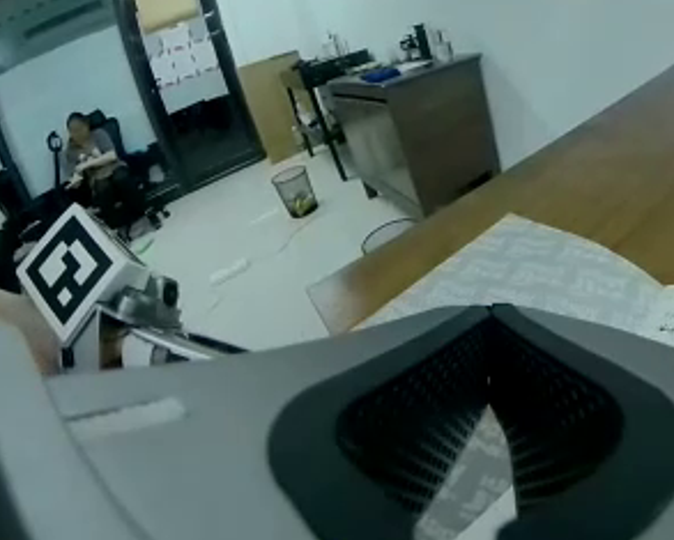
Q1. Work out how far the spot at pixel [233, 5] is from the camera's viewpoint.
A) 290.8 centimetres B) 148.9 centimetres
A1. A

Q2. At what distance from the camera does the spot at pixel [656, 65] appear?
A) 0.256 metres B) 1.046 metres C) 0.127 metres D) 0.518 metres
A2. D

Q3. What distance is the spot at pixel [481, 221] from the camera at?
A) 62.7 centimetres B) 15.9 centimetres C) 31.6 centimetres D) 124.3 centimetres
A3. C

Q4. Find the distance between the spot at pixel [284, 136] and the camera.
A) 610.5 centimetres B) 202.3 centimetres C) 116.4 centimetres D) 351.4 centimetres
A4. D

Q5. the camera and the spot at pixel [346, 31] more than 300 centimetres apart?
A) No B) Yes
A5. A

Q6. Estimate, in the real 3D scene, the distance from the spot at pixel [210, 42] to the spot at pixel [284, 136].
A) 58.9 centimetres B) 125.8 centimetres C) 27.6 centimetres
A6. B

